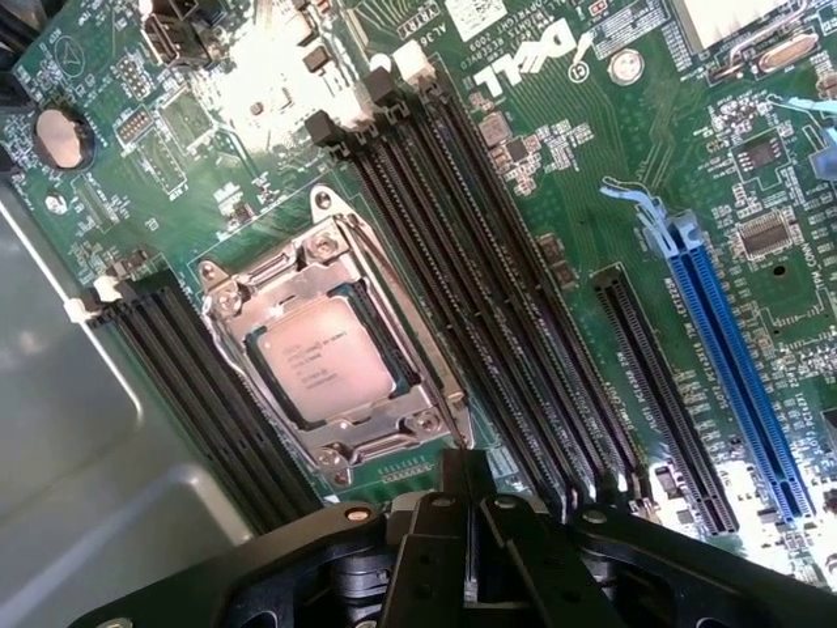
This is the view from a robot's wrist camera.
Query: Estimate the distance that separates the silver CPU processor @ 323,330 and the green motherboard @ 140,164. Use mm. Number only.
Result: 89
